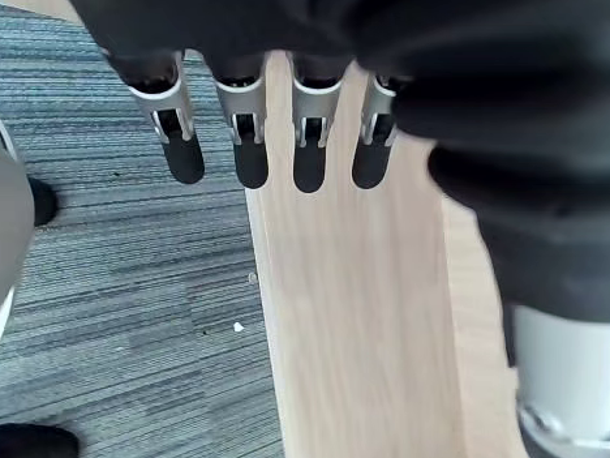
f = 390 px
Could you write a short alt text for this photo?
A robot hand with black-tipped fingers reaches over a pale wooden surface beside a striped carpet.
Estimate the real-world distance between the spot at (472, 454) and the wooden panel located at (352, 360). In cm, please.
34.4
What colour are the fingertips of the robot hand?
The fingertips are black.
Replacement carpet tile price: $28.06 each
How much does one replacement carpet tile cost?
$28.06
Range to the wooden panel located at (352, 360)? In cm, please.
65.8
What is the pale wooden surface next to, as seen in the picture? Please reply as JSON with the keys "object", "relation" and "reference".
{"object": "pale wooden surface", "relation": "next to", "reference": "striped carpet"}
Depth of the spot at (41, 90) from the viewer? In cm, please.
52.7
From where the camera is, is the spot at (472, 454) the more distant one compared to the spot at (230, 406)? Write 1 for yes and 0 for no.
1
